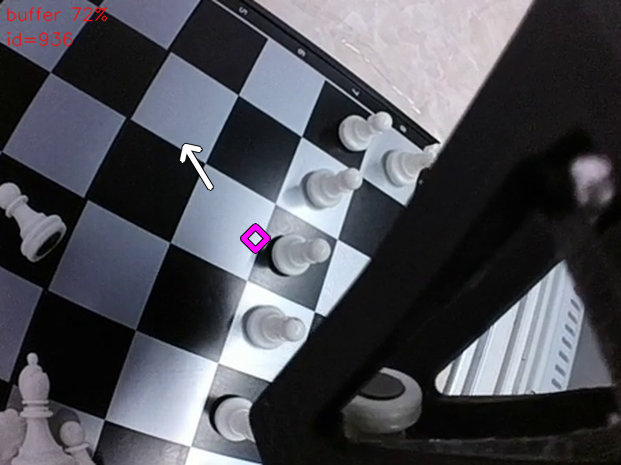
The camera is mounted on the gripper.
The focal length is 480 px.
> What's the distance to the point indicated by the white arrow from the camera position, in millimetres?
The distance from the camera to the point indicated by the white arrow is 165 millimeters.
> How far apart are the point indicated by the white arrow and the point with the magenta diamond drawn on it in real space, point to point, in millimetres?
Straight-line distance, the point indicated by the white arrow to the point with the magenta diamond drawn on it: 42 millimeters.
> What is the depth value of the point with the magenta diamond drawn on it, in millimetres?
The z-distance from the camera to the point with the magenta diamond drawn on it is 177 millimeters.
